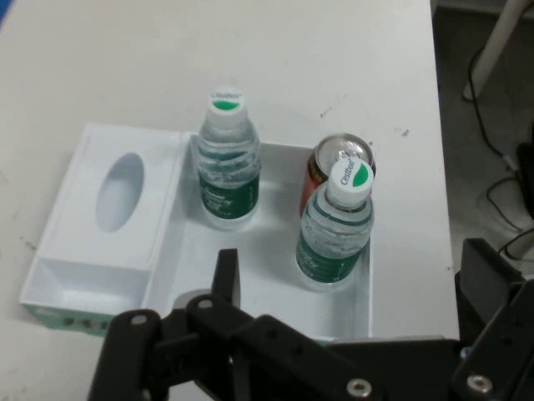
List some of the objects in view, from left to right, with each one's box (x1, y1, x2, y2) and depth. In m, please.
white plastic storage box: [21, 124, 372, 339], 0.462 m
clear plastic water bottle: [196, 87, 261, 230], 0.436 m
clear plastic water bottle: [296, 157, 374, 290], 0.387 m
red soda can: [300, 133, 375, 216], 0.467 m

